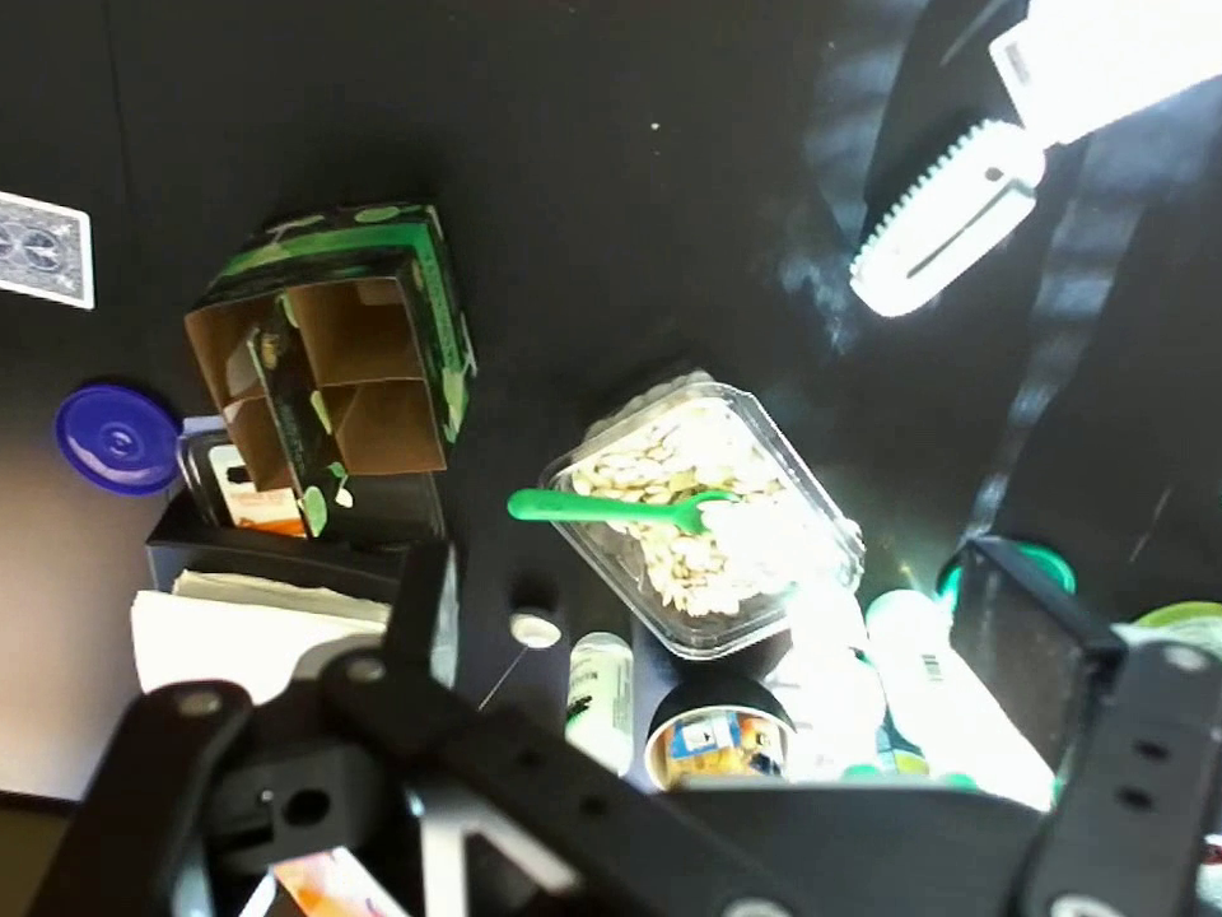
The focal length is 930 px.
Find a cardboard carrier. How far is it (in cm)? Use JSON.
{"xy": [351, 344], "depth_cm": 48.1}
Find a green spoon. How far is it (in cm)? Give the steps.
Position in the image: (689, 512)
Endpoints: (508, 510), (703, 513)
Size in the image = sqrt((703 - 508)^2 + (513 - 510)^2) = 195 px
Physical size: about 12.4 cm
Distance = focal length * physical size / size in the image = 930 * 12.4 / 195 = 59.1 cm
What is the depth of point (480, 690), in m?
0.77
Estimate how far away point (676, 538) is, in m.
0.59
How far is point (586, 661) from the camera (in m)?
0.70
